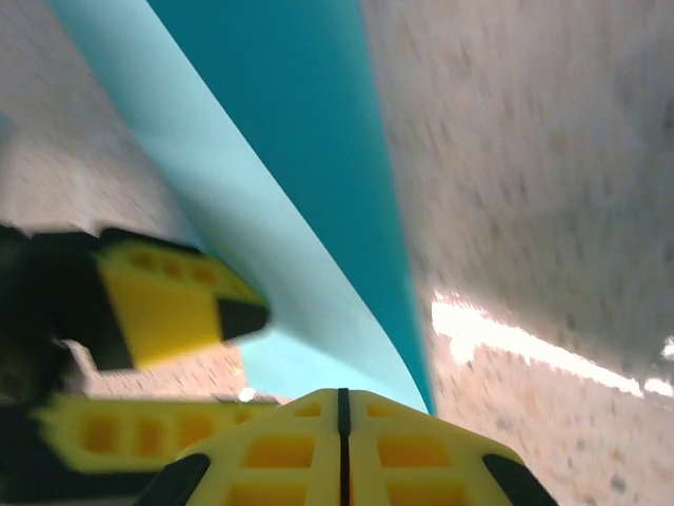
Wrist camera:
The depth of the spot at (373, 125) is 11.6 centimetres.
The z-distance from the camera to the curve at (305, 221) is 14.2 centimetres.
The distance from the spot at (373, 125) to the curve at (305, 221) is 4.2 centimetres.
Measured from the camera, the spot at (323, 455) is 6.2 centimetres away.
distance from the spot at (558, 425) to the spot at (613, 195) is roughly 6.2 centimetres
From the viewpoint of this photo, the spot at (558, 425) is 10.9 centimetres away.
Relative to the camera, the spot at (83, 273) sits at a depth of 13.8 centimetres.
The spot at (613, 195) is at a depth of 8.6 centimetres.
